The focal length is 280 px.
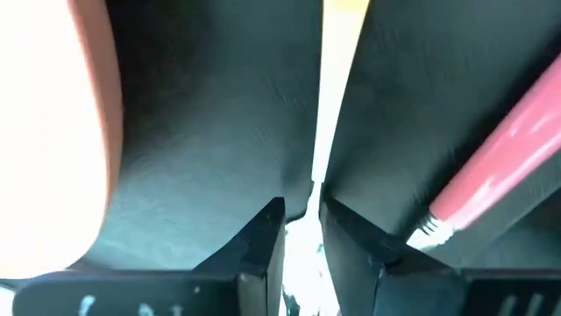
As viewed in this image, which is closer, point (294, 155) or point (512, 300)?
point (512, 300)

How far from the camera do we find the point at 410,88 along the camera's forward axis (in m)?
0.082

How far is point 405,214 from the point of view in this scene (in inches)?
4.28

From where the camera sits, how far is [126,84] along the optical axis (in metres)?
0.102

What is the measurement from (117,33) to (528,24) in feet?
0.380

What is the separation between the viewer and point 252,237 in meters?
0.070

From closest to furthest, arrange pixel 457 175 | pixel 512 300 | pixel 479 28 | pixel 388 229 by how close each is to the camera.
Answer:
1. pixel 512 300
2. pixel 479 28
3. pixel 457 175
4. pixel 388 229

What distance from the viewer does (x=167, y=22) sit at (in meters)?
0.085

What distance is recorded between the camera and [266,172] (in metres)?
0.112

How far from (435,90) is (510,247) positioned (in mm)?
73

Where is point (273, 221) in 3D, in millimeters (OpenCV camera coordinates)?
(-3, 17, 80)

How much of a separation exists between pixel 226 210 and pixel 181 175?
0.084 ft

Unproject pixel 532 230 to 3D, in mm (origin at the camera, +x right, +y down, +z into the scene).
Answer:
(89, 25, 100)

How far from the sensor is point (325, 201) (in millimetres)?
102

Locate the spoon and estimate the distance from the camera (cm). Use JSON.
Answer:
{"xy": [326, 105], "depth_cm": 9.1}

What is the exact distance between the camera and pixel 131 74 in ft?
0.324

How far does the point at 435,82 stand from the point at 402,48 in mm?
14

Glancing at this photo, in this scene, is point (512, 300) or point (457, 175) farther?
point (457, 175)
